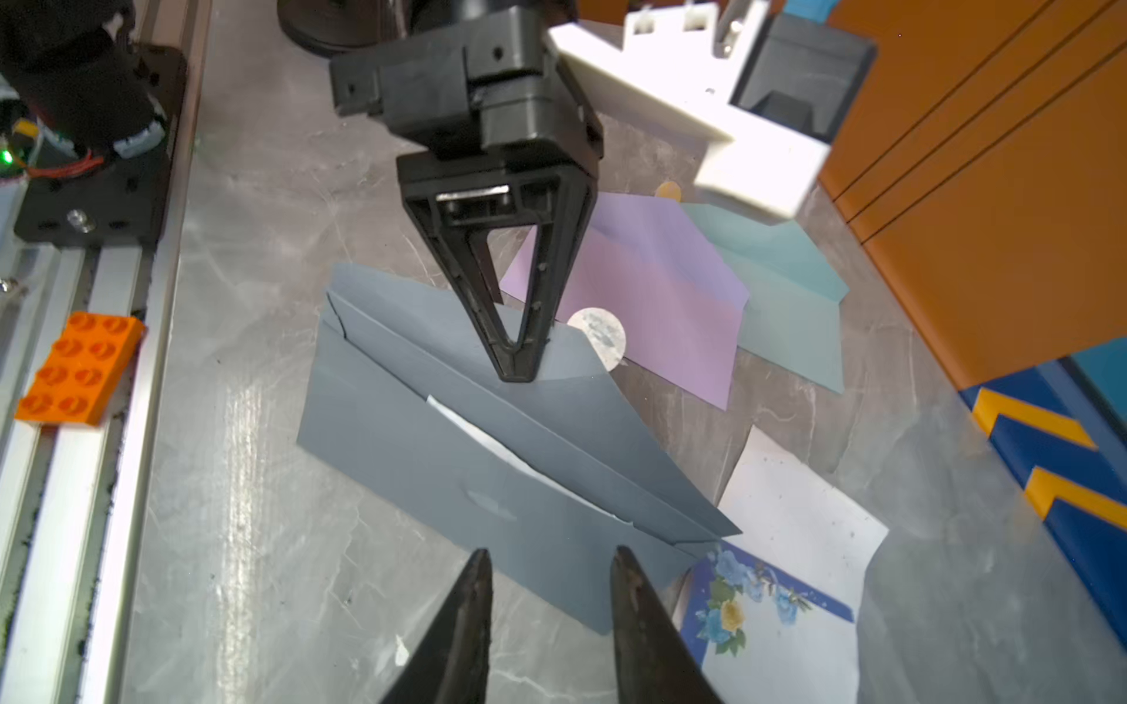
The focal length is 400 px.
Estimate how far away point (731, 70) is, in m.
0.117
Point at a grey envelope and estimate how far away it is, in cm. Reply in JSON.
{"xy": [401, 350], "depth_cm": 18.3}
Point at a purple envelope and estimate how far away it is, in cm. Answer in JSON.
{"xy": [651, 272], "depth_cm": 39.1}
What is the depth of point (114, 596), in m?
0.199
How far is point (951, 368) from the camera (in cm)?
46.6
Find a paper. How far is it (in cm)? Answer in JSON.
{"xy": [769, 632], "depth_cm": 27.5}
